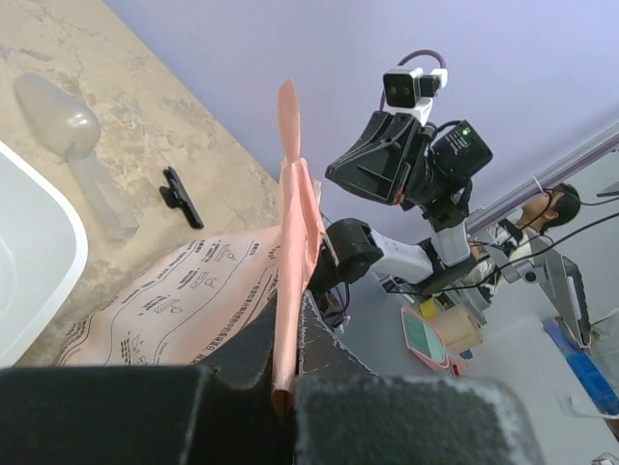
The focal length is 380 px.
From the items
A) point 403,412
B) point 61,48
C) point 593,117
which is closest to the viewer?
point 403,412

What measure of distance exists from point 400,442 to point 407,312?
37.89 inches

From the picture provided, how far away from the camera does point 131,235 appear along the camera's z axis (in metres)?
0.420

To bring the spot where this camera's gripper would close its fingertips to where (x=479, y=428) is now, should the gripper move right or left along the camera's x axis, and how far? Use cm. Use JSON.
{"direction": "right", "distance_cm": 2.2}

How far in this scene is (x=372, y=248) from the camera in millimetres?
576

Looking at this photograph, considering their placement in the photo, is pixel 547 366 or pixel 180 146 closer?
pixel 180 146

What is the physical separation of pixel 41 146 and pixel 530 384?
9.545 feet

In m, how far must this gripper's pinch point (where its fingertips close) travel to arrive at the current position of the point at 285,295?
0.045

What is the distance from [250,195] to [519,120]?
0.564 m

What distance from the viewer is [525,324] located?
2.819 meters

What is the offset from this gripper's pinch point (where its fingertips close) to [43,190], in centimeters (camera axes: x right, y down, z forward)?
(-19.1, -5.7, 12.4)

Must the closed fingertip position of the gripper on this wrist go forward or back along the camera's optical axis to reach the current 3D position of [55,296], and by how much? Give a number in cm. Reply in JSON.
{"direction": "forward", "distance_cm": 8.6}

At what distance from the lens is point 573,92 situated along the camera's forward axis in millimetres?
729

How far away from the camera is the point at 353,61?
0.740 metres

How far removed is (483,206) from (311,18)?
1.768 ft

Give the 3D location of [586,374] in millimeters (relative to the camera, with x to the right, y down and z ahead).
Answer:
(1699, 869, 2336)

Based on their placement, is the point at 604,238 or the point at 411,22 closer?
the point at 411,22

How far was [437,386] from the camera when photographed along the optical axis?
3.3 centimetres

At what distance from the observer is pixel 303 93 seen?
0.776 meters

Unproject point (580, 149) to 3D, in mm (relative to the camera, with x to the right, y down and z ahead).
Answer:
(545, -176, 766)

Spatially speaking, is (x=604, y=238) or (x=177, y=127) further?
(x=604, y=238)

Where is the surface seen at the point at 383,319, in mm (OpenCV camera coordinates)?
(149, 184, 830)

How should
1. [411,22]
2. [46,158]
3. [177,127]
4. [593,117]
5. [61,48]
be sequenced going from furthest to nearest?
[593,117] → [411,22] → [177,127] → [61,48] → [46,158]

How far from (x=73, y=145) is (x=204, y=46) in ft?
1.458

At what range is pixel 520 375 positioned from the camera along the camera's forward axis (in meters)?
2.564

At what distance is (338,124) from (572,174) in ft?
1.644

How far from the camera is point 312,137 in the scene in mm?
815
